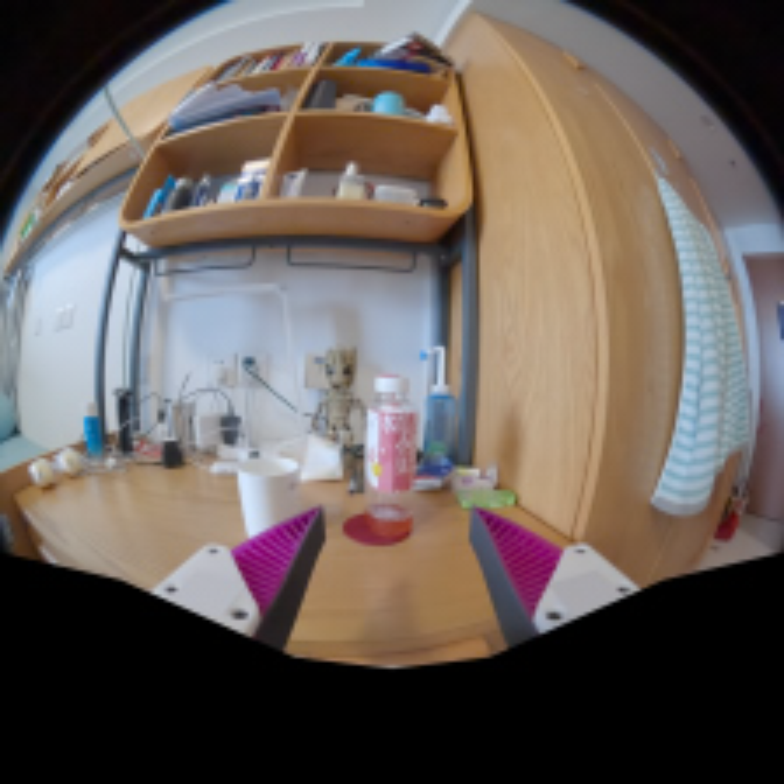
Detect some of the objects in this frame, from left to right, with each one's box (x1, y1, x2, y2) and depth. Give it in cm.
- white cup: [238, 458, 301, 539], 29.1 cm
- groot figurine: [312, 350, 364, 448], 61.4 cm
- red round coaster: [343, 514, 410, 546], 35.4 cm
- pink plastic bottle: [364, 374, 416, 539], 33.5 cm
- blue bottle: [420, 346, 458, 476], 63.0 cm

